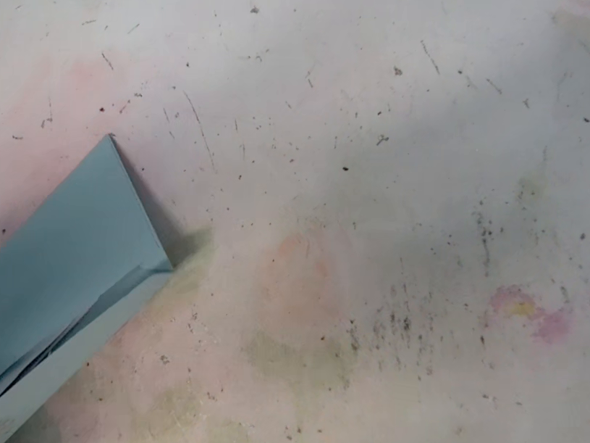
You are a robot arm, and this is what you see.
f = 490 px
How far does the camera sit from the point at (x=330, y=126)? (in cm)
23.9 centimeters
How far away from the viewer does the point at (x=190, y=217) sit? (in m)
0.253 meters
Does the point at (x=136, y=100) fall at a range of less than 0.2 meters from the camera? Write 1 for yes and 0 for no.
0
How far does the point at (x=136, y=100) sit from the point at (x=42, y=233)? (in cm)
9.4 centimeters
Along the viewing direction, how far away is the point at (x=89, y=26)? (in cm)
31.8 centimeters
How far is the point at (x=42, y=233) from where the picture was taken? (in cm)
28.6 centimeters
